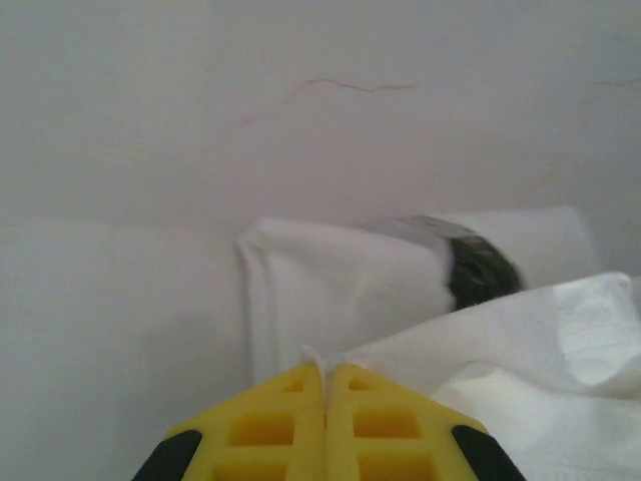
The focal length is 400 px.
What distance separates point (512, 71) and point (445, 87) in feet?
0.216

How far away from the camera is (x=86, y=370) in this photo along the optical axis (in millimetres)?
157

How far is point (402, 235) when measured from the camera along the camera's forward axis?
214mm

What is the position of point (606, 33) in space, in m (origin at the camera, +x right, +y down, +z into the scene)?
(0.242, -0.175, 0.331)

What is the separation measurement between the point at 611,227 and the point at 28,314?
349 millimetres

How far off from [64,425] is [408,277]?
0.162 metres

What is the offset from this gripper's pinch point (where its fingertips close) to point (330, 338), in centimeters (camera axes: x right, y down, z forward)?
(0.3, 1.2, 9.5)

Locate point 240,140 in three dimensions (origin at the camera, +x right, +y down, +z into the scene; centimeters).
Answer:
(-4.1, -5.1, 20.2)

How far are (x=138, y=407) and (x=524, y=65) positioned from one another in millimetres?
325

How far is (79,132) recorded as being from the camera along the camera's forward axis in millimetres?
177

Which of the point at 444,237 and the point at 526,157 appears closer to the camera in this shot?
the point at 444,237

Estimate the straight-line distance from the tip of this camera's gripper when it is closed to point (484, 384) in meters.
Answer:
0.047

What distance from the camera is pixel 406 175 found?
230 mm

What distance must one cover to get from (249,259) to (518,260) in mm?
163

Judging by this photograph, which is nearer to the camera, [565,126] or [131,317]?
[131,317]

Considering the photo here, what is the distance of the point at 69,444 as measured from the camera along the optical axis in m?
0.150

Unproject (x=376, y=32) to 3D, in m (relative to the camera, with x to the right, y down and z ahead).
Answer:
(0.035, -0.132, 0.248)

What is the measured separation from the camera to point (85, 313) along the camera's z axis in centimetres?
16.2

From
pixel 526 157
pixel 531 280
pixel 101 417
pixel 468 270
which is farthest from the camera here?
pixel 526 157

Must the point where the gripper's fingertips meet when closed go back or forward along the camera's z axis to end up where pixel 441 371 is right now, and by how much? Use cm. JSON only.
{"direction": "forward", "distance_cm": 2.2}

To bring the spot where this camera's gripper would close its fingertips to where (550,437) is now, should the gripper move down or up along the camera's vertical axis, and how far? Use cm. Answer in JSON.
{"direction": "down", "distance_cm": 2.4}

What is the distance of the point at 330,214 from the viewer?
0.684 feet

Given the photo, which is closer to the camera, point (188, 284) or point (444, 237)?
point (188, 284)

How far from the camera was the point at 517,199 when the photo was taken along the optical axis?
255mm

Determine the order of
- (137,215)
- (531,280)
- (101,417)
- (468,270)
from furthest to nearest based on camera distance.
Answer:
(531,280)
(468,270)
(137,215)
(101,417)

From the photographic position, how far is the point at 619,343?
0.429ft

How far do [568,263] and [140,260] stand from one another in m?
0.255
